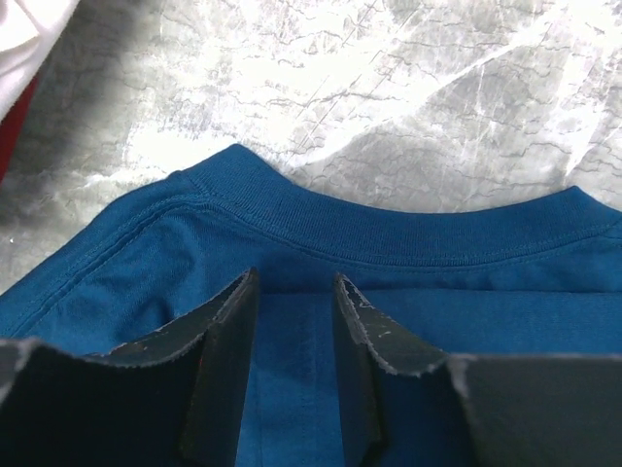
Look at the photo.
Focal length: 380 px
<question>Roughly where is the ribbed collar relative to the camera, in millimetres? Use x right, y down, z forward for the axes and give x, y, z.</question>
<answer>(6, -5, 156)</answer>
